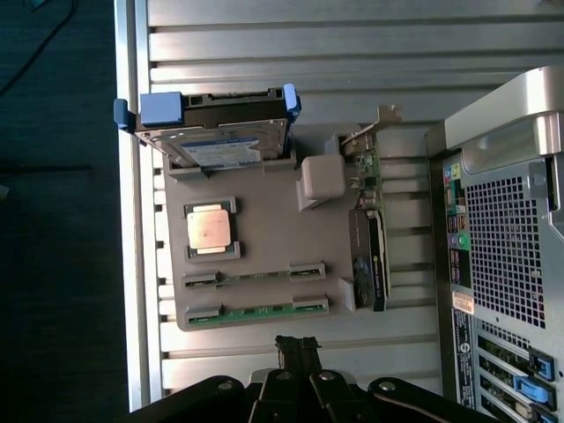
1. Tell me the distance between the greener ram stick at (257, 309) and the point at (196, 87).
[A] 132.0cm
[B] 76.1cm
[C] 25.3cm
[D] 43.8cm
[C] 25.3cm
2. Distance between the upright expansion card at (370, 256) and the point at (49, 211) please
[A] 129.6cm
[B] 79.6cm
[A] 129.6cm
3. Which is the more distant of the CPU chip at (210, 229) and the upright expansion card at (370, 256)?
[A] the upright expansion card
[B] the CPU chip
[B] the CPU chip
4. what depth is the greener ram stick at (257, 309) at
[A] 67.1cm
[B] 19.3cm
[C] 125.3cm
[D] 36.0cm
[D] 36.0cm
